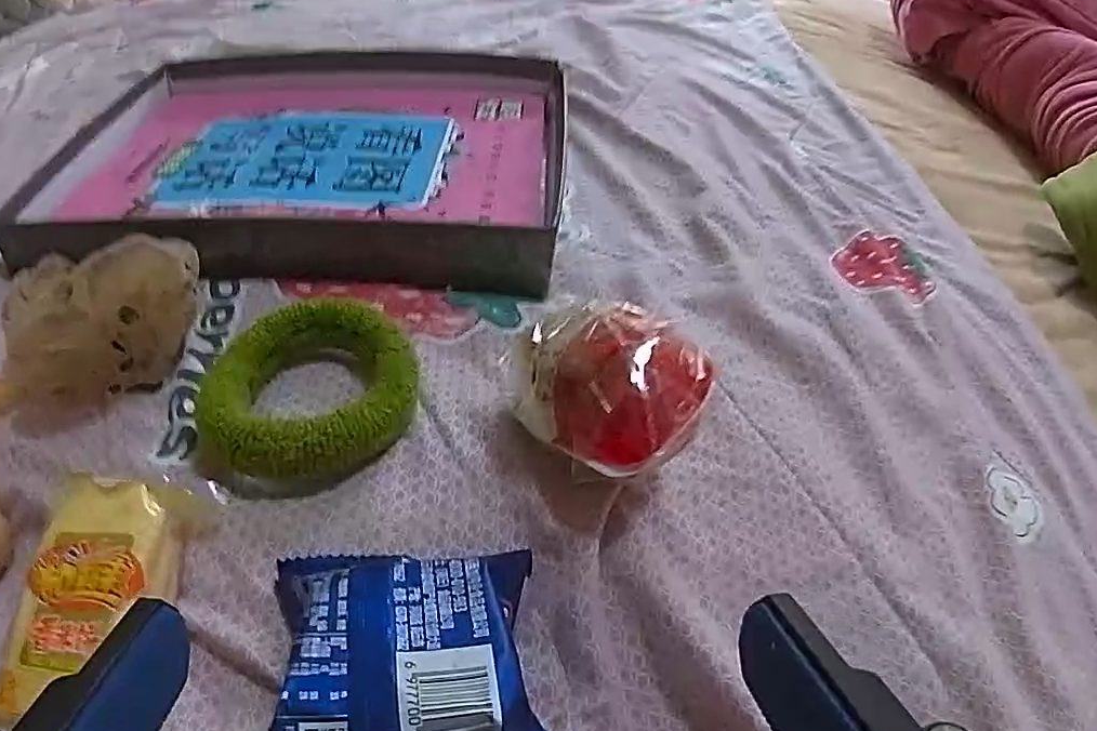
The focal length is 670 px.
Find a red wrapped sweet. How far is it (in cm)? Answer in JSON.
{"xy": [617, 393], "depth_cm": 17.6}
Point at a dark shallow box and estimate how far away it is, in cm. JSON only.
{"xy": [279, 249], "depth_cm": 28.2}
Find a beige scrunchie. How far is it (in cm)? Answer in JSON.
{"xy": [102, 316], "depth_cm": 20.5}
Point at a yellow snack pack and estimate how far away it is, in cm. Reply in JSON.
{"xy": [88, 585], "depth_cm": 14.5}
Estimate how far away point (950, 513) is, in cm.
19.0
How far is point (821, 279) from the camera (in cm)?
28.9
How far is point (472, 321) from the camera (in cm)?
26.9
